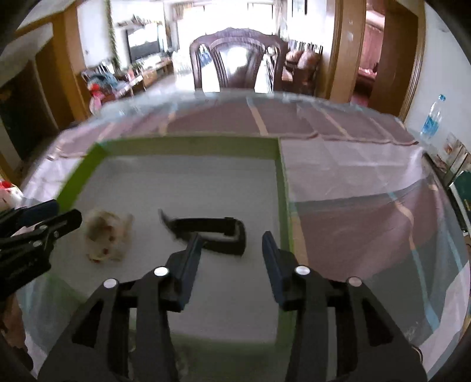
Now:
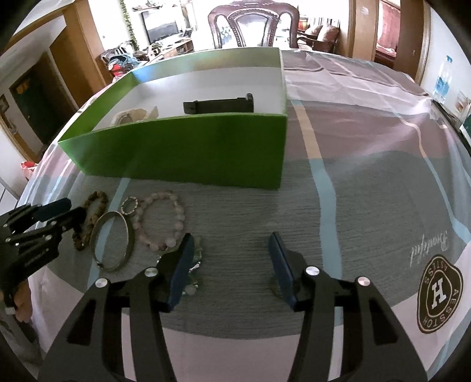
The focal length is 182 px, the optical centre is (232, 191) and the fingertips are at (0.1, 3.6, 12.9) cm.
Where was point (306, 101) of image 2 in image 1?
[301, 203]
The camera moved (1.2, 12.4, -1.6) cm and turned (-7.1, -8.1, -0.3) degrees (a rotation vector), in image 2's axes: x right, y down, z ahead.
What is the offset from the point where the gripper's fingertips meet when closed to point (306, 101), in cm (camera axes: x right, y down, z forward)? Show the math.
Match in image 1: (301, 203)
Lens distortion: too large to triangulate
Estimated depth ≈ 23.0 cm
Right of the camera ≈ 11.0 cm
Down from the camera ≈ -13.4 cm
From the fingertips = (right, down, depth) − fingertips = (11.0, -13.4, 23.0) − (0.1, 3.6, 12.9) = (10.9, -17.0, 10.1) cm
Between the fingers? no
